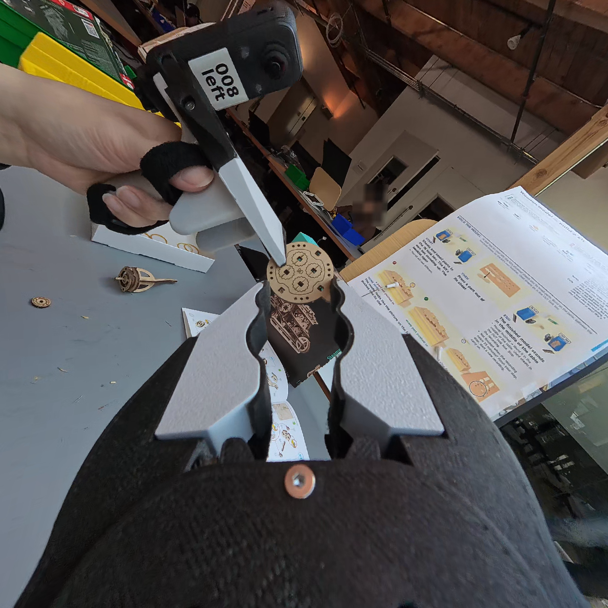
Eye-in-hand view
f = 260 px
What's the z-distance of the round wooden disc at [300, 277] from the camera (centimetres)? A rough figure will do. Roughly 16 cm
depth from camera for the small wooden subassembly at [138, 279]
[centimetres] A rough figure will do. Roughly 32 cm
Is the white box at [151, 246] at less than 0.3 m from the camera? No
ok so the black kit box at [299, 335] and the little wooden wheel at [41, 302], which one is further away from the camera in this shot The black kit box
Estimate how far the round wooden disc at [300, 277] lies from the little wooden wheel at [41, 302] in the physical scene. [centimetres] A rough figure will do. Roughly 27 cm
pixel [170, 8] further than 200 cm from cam Yes
